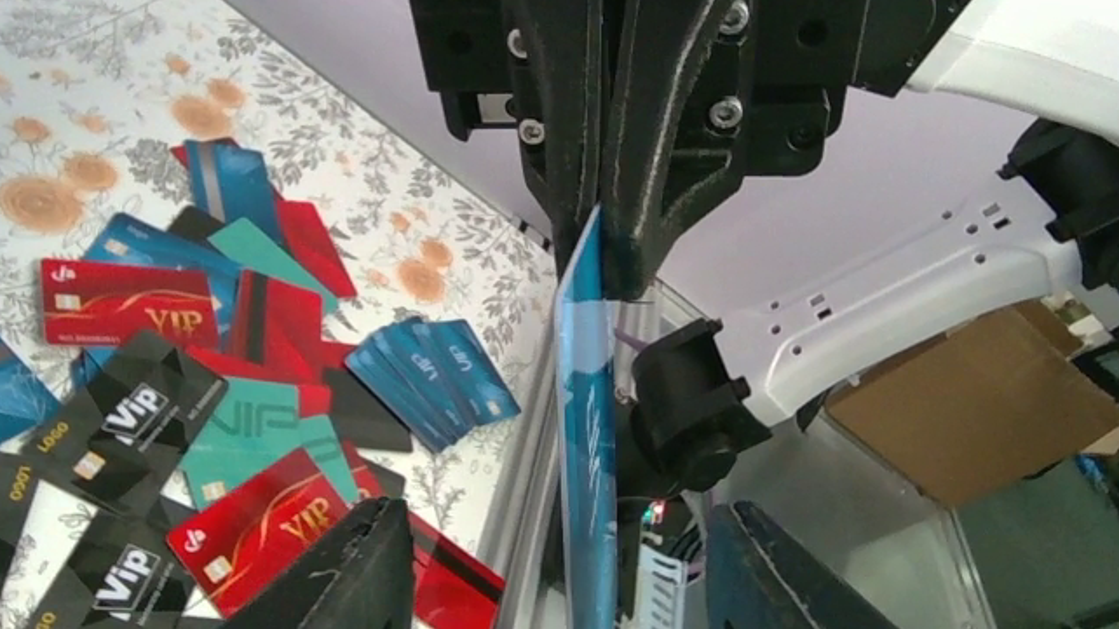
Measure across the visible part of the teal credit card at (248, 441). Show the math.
Real size ≈ 7.8 cm
Edge pixels: (190, 446), (335, 434)
Size in pixels = √((335 - 190)² + (446 - 434)²) = 145 px
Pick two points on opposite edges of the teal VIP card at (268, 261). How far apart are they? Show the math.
Real size ≈ 8.7 cm
Edge pixels: (224, 228), (334, 310)
Size in pixels = √((334 - 224)² + (310 - 228)²) = 137 px
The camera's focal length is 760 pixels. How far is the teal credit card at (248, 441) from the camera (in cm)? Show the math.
Depth = focal length · real size / size in pixels = 760 · 7.8 / 145 = 40.9 cm
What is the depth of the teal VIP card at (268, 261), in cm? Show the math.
Depth = focal length · real size / size in pixels = 760 · 8.7 / 137 = 48.3 cm
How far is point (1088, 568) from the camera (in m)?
3.276
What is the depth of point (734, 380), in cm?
45.2
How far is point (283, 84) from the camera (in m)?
0.621
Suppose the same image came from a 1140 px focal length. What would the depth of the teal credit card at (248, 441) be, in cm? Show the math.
Depth = focal length · real size / size in pixels = 1140 · 7.8 / 145 = 61.3 cm
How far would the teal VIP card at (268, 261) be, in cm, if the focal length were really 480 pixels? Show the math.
Depth = focal length · real size / size in pixels = 480 · 8.7 / 137 = 30.5 cm
